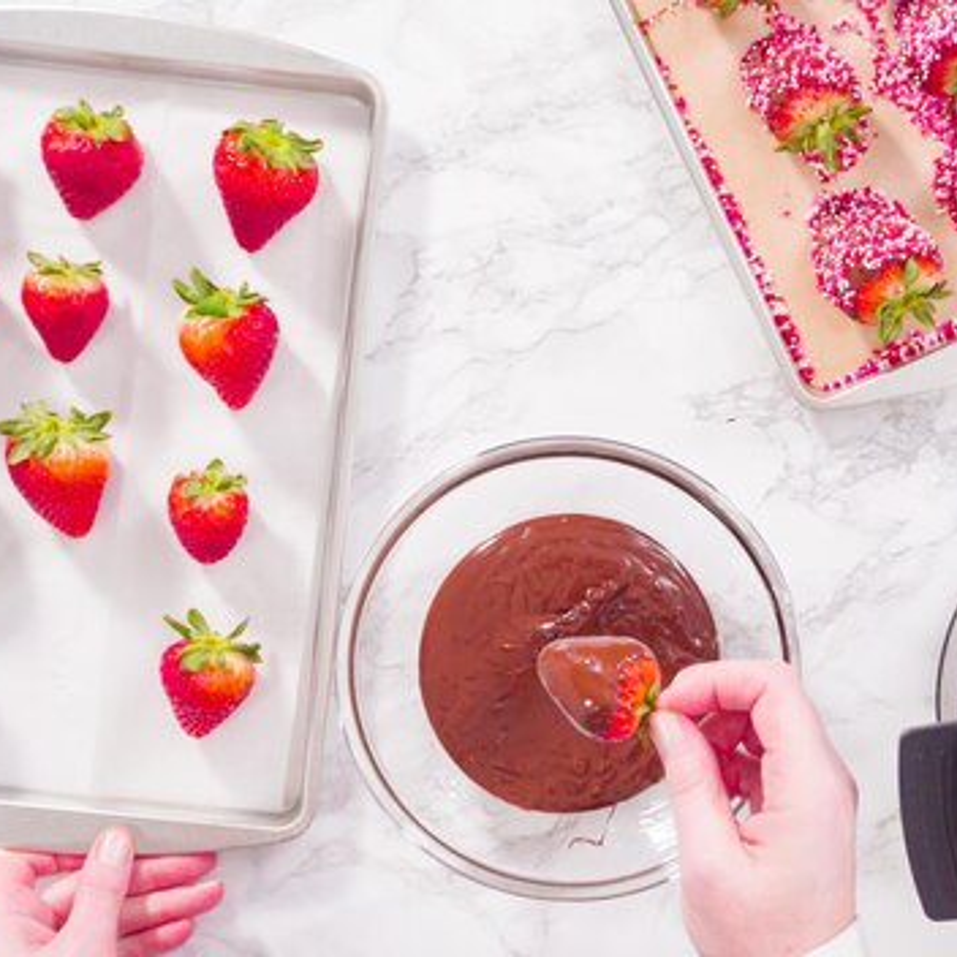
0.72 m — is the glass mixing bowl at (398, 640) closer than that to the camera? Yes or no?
No.

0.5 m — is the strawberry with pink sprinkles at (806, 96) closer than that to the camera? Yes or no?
No.

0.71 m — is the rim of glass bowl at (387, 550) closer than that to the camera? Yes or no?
No.

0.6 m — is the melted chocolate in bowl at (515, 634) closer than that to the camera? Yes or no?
No.

